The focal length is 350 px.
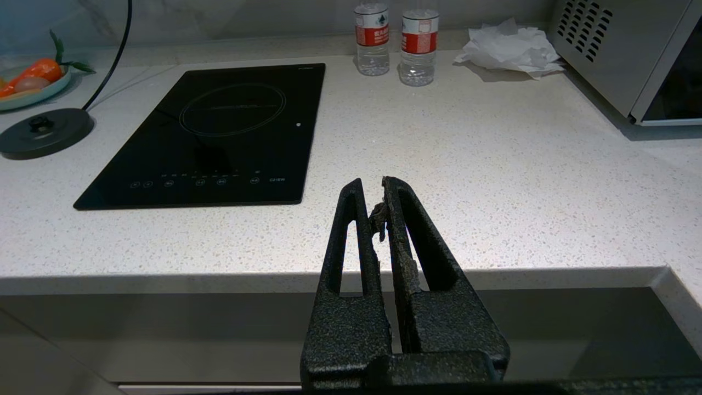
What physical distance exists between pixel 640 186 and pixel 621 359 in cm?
24.4

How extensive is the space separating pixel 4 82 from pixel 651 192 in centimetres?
118.5

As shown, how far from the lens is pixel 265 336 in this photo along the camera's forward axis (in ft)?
1.584

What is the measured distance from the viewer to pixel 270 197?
0.452 m

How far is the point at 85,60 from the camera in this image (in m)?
0.803

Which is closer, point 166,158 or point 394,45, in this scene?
point 166,158

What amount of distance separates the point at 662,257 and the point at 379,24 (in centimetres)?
54.2

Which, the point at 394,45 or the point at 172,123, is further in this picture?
the point at 394,45

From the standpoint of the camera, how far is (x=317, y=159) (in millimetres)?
511

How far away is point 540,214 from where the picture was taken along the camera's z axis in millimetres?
412

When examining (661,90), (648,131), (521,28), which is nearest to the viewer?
(661,90)

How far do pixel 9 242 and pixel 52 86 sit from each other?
43.4cm

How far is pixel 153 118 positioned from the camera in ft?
2.043

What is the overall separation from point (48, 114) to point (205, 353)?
0.515m

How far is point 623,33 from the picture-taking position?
0.504m

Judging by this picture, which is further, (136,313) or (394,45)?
(394,45)

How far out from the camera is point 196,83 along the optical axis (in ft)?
2.353

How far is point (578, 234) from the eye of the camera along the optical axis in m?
0.388

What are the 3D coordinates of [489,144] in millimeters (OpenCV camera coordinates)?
(199, -81, 513)

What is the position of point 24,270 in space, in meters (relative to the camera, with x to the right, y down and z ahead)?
(-0.375, 0.080, 0.398)

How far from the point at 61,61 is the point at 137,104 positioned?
0.280 meters

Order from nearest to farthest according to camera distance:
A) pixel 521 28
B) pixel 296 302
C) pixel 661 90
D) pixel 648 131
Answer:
pixel 296 302 → pixel 661 90 → pixel 648 131 → pixel 521 28

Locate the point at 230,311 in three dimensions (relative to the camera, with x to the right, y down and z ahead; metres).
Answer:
(-0.153, 0.139, 0.437)
